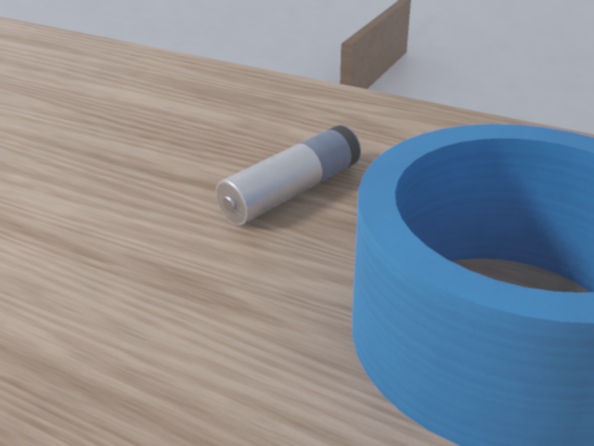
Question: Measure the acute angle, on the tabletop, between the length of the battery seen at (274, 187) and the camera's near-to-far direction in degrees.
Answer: 45

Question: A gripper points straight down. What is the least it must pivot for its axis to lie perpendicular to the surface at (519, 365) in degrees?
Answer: 90

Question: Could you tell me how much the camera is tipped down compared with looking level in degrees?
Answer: 34

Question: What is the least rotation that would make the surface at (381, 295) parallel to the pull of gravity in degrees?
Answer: 0

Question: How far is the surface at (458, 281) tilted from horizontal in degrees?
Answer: 0

